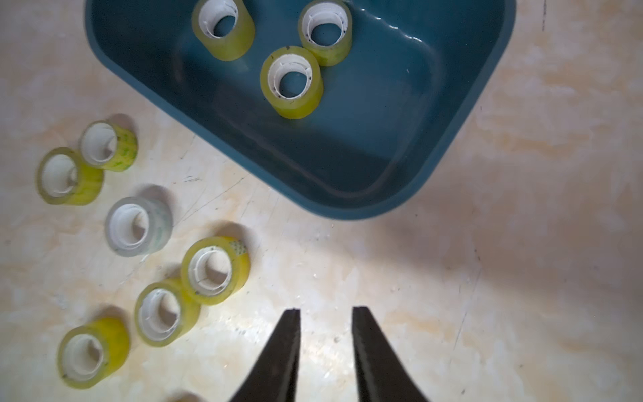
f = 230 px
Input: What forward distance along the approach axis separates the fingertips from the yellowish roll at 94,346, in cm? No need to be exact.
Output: 6 centimeters more.
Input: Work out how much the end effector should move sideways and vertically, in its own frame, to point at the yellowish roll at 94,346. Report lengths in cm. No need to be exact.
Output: The in-plane displacement from the gripper axis to the yellowish roll at 94,346 amounts to 20 centimeters left and 11 centimeters down.
